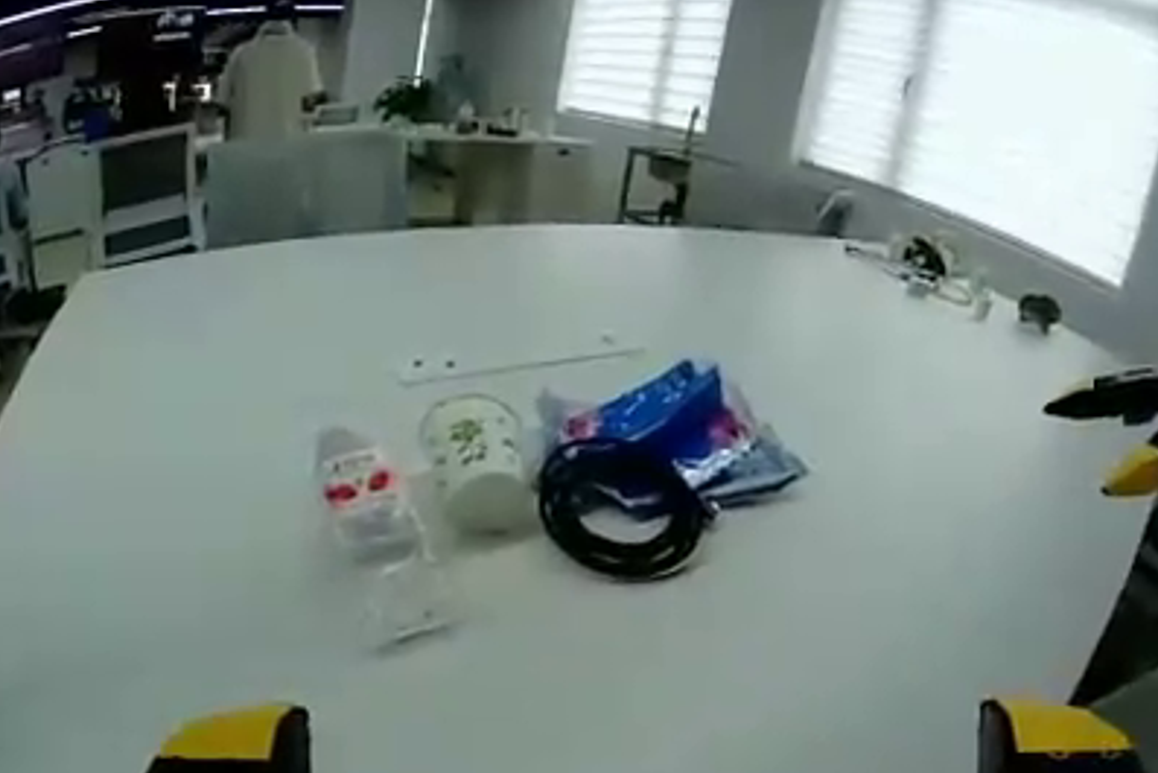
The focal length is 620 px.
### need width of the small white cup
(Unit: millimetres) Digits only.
56

